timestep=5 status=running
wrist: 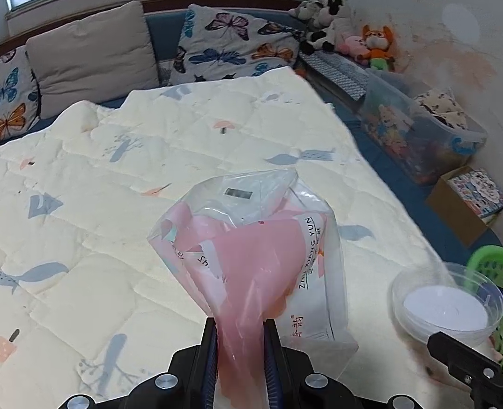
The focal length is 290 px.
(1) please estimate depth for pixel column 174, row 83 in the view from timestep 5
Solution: Around 126.6 centimeters.
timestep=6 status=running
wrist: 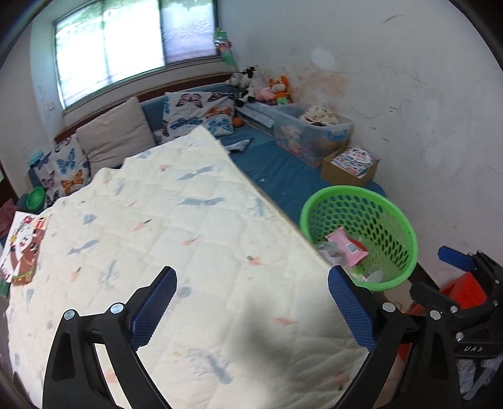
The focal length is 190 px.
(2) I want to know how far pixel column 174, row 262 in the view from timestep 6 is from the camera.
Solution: Around 26.8 centimeters.
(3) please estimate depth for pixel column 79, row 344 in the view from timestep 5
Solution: Around 15.9 centimeters.
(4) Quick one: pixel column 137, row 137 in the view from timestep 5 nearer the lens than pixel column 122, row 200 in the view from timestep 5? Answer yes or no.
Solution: No.
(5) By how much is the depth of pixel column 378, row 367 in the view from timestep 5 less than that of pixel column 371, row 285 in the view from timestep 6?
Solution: 8.4 centimeters.
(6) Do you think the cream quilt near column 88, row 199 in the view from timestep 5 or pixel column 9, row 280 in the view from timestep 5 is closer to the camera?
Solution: Pixel column 9, row 280 in the view from timestep 5.
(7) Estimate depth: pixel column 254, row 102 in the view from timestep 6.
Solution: Around 136.7 centimeters.
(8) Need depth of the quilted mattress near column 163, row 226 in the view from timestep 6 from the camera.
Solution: Around 32.1 centimeters.
